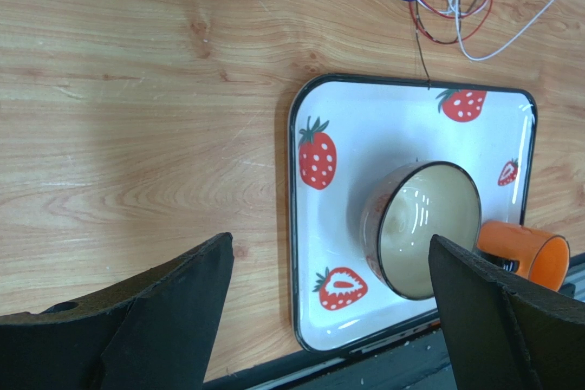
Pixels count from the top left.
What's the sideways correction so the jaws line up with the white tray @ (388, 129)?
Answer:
Right by 55 millimetres
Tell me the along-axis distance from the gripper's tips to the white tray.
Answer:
197 millimetres
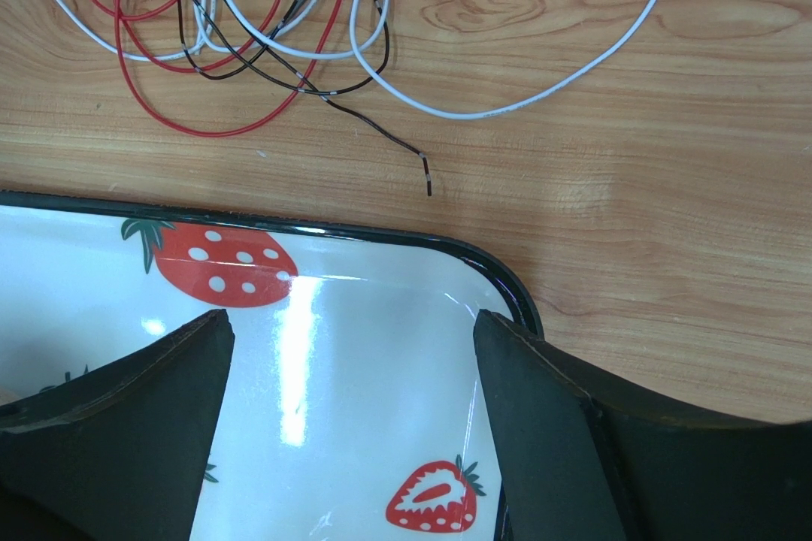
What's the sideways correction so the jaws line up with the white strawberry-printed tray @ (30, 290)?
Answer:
Left by 156 millimetres
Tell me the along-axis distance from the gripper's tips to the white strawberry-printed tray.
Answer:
58 millimetres
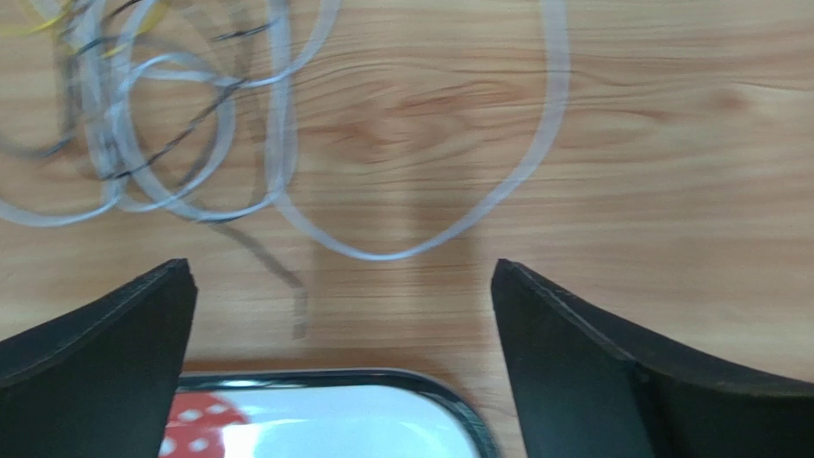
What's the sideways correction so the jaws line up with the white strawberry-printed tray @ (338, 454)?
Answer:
Left by 2 millimetres
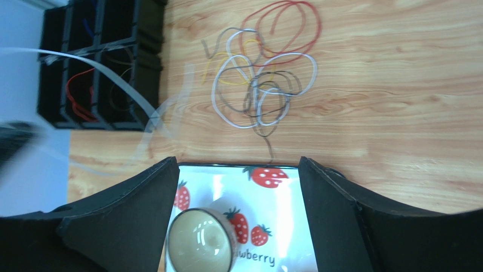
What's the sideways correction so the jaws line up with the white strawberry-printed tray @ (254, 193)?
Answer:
Right by 28 millimetres
